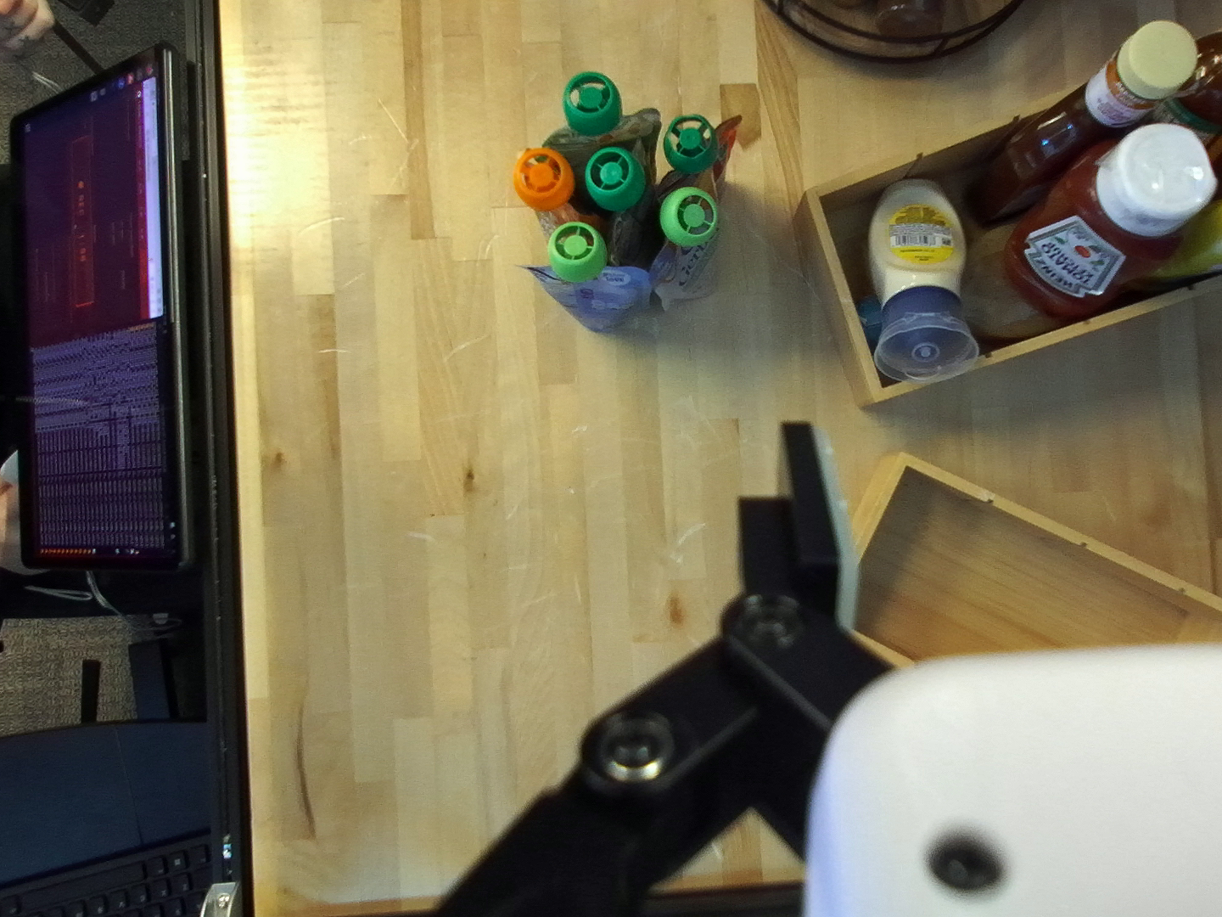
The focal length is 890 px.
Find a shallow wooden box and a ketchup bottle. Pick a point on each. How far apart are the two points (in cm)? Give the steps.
Shallow wooden box: pixel (837, 202), depth ≈ 60.0 cm
Ketchup bottle: pixel (1097, 237), depth ≈ 49.5 cm
Difference across the image ≈ 13.9 cm
Depth difference = 60.0 - 49.5 = 10.5 cm
Straight-line distance = √(difference across the image² + depth difference²) = √(13.9² + 10.5²) = 17.4 cm
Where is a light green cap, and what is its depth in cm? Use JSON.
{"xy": [576, 246], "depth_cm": 48.9}
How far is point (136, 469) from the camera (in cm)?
62.8
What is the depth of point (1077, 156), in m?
0.510
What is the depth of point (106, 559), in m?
0.642
